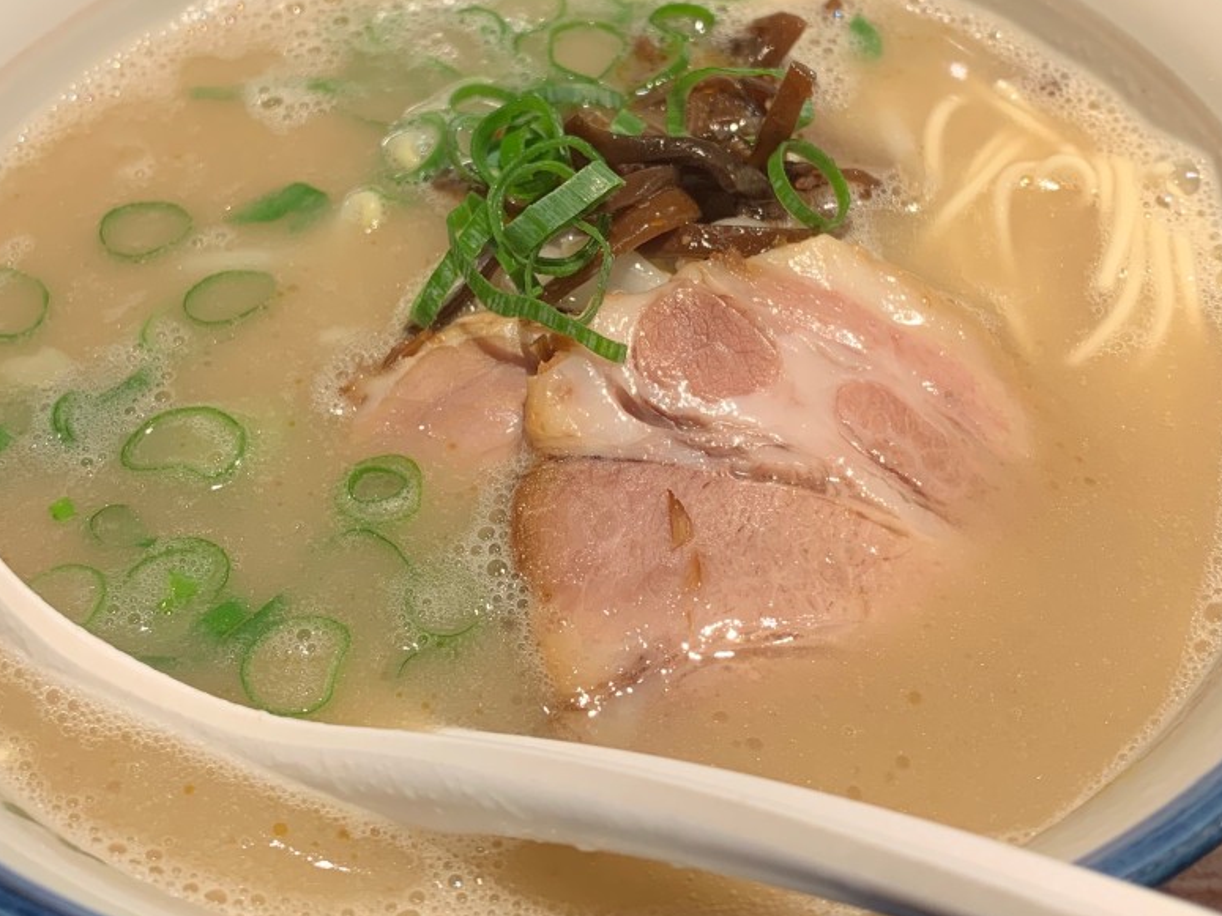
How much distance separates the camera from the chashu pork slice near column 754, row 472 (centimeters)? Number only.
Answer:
27.1
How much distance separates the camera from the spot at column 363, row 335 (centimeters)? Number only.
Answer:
29.6
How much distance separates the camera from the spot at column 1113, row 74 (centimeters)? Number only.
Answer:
31.7
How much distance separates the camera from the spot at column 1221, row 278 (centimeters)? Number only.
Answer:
29.4
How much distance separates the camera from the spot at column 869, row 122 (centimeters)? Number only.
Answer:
32.7
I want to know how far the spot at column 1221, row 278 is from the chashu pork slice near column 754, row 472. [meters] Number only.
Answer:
0.076
